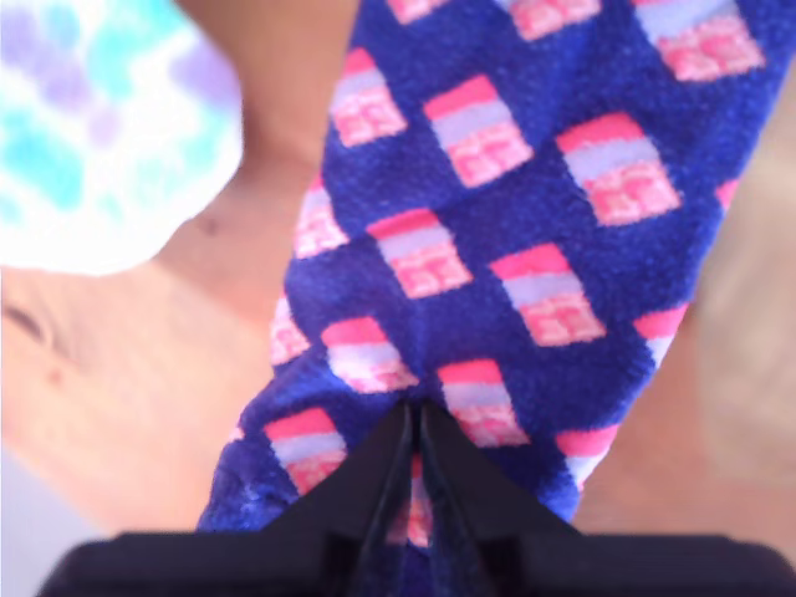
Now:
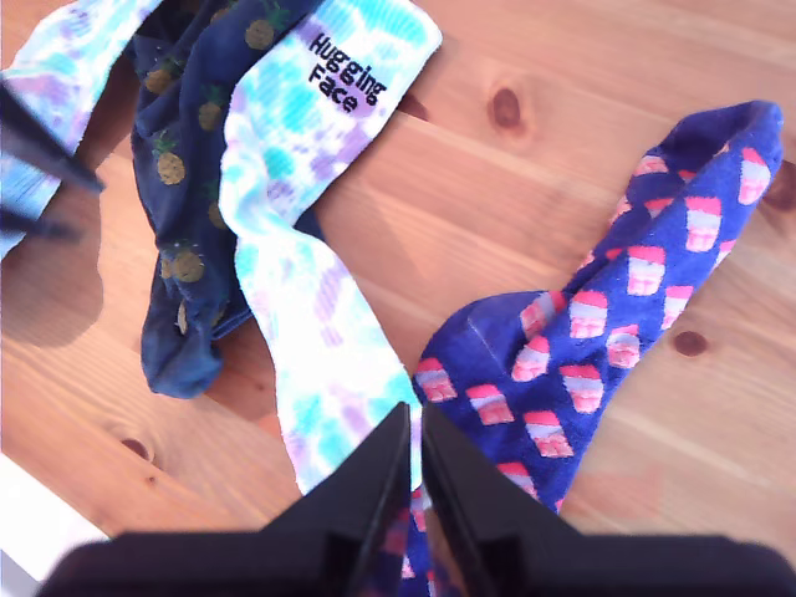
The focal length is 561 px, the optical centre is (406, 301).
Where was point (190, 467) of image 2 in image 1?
[112, 362]
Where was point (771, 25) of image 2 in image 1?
out of view
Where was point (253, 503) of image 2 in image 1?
[219, 432]
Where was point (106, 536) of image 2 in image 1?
[12, 457]
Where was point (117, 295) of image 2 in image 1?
out of view
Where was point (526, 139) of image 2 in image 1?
out of view
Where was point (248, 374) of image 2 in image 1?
hidden
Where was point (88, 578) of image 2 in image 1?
on the gripper
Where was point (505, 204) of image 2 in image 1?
out of view
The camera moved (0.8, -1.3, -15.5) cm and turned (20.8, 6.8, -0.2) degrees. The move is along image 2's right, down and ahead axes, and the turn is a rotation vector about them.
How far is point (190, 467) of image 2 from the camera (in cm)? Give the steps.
Match in image 1: (112, 362)
Lens distortion: small
With the camera's turn undone = (112, 362) rotated by (-20.8, -6.8, 0.2) degrees = (-24, 601)
Parallax in x = -24 - 190 = -214 px
Pixels from centre = -24 - 406 = -430 px
Depth = (focal length * move right - pixels from centre * move ahead) / parallax = (561 * 0.8 - (-430) * (-15.5)) / (-214) = (448.8 - 6665) / (-214) = -6216.2 / (-214) = 29.0 cm
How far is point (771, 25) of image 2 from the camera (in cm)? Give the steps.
Match in image 1: out of view, so can't triangulate
Estimated depth: about 28.1 cm
